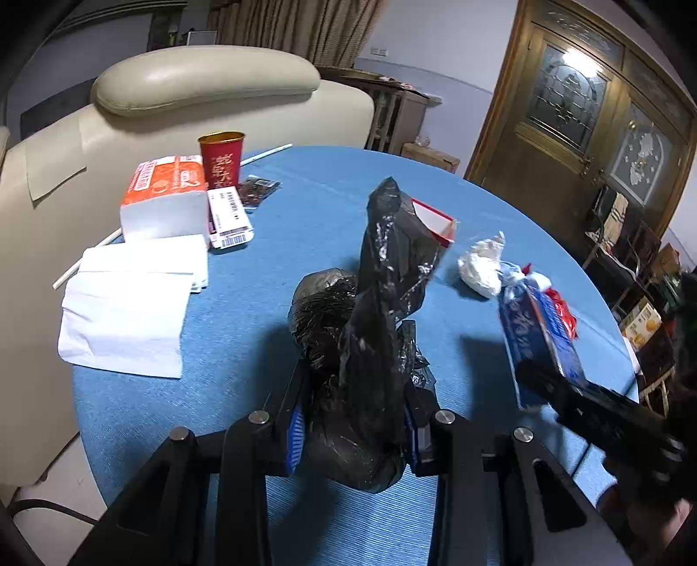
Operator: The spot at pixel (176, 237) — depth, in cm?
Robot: Roughly 20.2 cm.
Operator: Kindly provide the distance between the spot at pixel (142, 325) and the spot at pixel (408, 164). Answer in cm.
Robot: Roughly 67.0 cm.
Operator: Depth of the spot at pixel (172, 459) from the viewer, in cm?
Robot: Roughly 5.2 cm.
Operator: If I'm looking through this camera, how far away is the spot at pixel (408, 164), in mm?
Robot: Roughly 620 mm.
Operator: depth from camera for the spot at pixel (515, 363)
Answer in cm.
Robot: Roughly 17.1 cm.
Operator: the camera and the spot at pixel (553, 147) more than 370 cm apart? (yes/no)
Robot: No.
